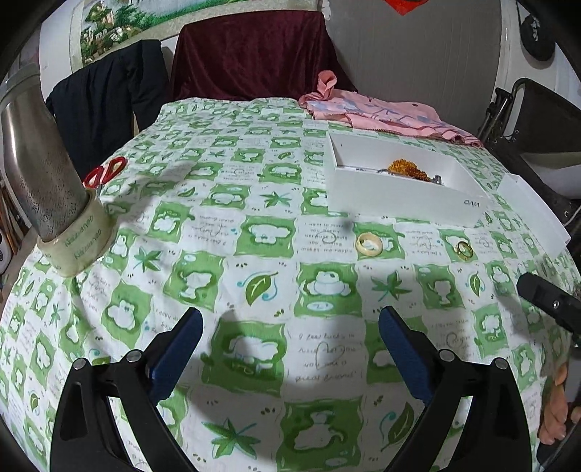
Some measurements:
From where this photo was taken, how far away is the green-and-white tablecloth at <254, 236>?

~17.7 cm

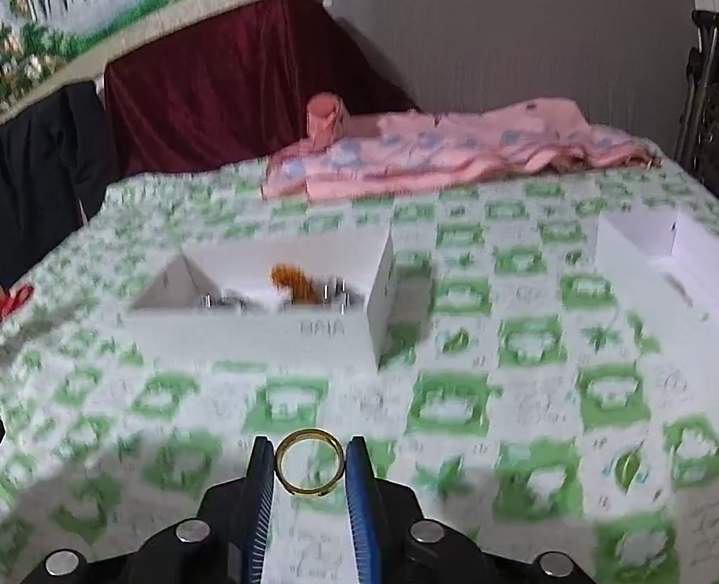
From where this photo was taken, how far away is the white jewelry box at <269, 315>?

~24.5 cm

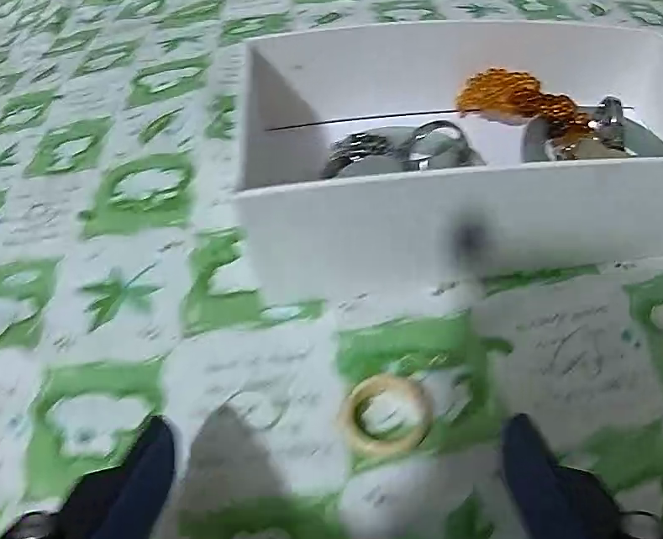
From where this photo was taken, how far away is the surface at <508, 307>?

~15.2 cm

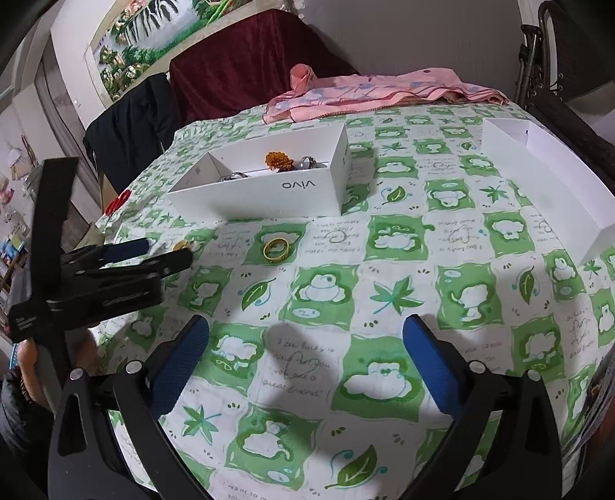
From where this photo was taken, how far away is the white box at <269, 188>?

~18.7 cm

